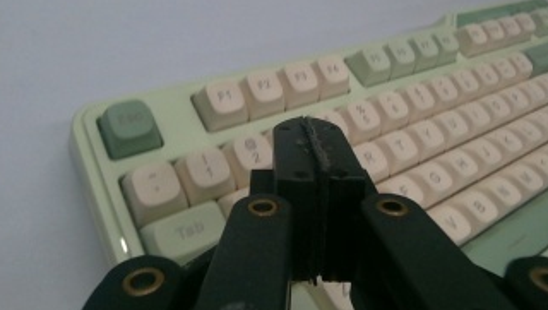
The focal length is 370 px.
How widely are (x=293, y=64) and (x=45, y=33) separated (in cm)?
13.8

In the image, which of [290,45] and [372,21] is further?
[372,21]

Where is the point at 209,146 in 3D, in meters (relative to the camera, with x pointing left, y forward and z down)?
(0.025, 0.143, -0.003)

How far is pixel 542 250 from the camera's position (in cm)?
15.7

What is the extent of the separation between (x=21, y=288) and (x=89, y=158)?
0.164ft

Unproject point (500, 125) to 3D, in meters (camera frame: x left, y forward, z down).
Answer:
(-0.120, 0.198, -0.016)

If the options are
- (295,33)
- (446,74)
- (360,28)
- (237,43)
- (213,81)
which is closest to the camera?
(213,81)

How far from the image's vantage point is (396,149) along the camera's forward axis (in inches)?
6.33

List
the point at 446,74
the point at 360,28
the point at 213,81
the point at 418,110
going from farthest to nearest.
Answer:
the point at 360,28 → the point at 446,74 → the point at 418,110 → the point at 213,81

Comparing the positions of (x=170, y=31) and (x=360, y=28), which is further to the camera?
(x=360, y=28)

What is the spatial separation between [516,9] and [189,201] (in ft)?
0.932

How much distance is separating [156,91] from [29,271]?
80mm

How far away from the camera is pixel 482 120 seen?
7.38 inches

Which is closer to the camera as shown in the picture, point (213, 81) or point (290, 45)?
point (213, 81)

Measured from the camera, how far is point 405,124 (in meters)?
0.176

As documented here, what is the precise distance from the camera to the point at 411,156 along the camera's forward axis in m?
0.162

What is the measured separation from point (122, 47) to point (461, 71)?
186mm

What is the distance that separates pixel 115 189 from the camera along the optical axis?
12.4cm

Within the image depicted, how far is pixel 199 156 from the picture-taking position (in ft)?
0.427

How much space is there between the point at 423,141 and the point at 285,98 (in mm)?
65

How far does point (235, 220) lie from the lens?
0.069m

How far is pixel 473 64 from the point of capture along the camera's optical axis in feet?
0.722

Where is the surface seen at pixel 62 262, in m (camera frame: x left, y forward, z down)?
(0.077, 0.133, 0.039)
